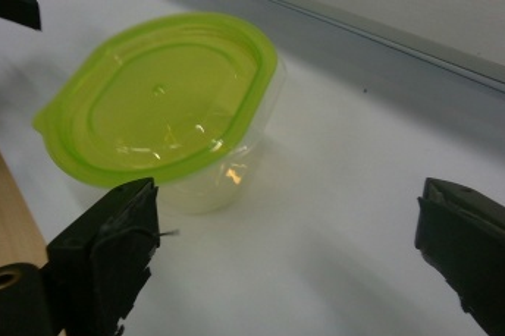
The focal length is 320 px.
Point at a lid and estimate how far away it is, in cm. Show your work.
Position in the image: (150, 113)
Opposite edges: (53, 157), (271, 42)
Size in pixels = √((271 - 53)² + (157 - 42)²) = 246 px
Physical size ≈ 10.7 cm
Depth = focal length × physical size / size in pixels = 320 × 10.7 / 246 = 13.9 cm
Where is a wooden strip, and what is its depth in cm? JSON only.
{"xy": [12, 241], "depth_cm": 19.7}
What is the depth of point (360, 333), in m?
0.134
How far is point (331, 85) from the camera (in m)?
0.207
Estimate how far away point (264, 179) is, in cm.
18.1
